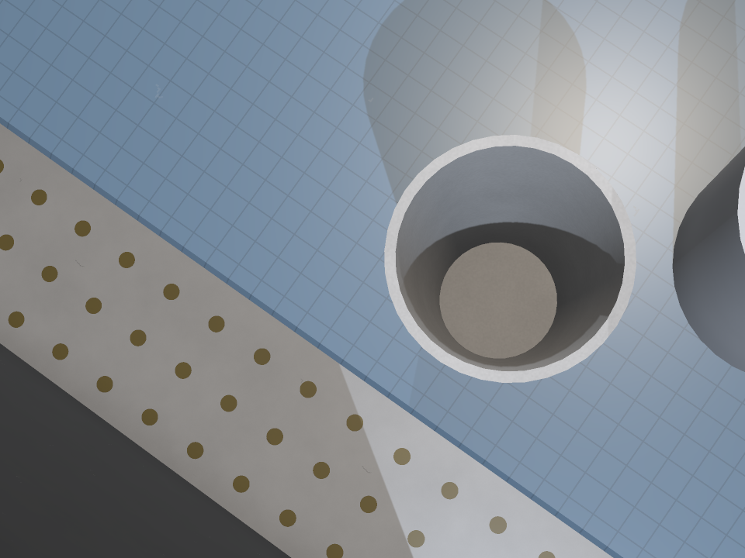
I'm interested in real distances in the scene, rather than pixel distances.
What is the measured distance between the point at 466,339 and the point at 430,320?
5.3 cm

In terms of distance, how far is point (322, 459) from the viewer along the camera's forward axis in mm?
1177

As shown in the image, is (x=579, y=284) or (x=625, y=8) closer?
(x=579, y=284)

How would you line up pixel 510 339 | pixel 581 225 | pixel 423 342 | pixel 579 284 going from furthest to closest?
pixel 510 339, pixel 579 284, pixel 581 225, pixel 423 342

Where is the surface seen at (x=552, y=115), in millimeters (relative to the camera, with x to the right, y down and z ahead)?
(64, -58, 453)

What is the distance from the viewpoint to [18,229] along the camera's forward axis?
1.224 m

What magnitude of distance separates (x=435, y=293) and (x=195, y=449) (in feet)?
2.596

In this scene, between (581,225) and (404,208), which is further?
(581,225)

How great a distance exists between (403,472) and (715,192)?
818mm

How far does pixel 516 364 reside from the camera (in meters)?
0.377

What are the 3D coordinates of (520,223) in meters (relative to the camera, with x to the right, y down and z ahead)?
(0.048, -0.018, 0.416)

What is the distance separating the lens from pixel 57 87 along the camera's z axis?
467 millimetres

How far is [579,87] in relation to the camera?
1.488ft

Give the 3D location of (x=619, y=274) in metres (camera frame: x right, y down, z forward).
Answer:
(0.066, -0.001, 0.341)

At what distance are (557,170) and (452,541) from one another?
852mm

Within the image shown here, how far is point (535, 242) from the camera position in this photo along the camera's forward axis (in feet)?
1.410

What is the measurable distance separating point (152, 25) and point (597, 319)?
0.212m

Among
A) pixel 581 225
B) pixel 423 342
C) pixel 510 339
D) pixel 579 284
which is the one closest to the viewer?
pixel 423 342

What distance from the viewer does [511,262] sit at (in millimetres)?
444

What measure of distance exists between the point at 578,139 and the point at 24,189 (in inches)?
34.56

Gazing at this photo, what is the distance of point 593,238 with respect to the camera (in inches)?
14.52

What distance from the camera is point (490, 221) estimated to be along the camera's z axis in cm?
41.7

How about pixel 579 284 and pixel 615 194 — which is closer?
pixel 615 194
